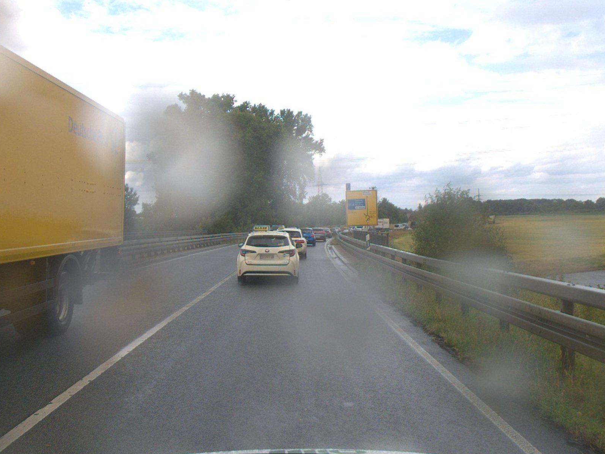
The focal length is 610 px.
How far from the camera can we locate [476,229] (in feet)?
66.1

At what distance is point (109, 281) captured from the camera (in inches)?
396

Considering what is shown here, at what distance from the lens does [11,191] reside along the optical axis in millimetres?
6577

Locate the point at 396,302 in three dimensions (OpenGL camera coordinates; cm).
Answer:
(198, -152, -1291)

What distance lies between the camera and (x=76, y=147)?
861 cm

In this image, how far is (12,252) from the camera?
21.9 feet

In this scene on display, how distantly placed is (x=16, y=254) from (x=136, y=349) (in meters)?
1.98

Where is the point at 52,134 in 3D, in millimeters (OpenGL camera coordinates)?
(-3211, 1132, -7744)

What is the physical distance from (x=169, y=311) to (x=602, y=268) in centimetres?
6463

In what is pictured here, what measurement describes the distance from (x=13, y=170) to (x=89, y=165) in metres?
2.51

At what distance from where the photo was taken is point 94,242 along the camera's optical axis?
31.2 feet

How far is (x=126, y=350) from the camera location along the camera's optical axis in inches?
296

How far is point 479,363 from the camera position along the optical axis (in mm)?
6943

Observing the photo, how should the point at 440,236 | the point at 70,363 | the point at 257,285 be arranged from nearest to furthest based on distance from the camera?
the point at 70,363
the point at 257,285
the point at 440,236

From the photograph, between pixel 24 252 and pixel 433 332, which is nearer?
pixel 24 252

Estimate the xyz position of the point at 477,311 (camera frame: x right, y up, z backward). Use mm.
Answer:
(2908, -1341, -10243)

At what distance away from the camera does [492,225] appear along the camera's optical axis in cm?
2177

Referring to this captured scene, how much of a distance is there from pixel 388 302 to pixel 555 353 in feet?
22.4

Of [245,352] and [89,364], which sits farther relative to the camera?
[245,352]

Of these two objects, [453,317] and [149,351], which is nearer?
[149,351]

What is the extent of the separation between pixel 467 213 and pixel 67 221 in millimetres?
15152

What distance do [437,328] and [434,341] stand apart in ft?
2.96

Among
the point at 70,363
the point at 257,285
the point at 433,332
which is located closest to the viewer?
the point at 70,363
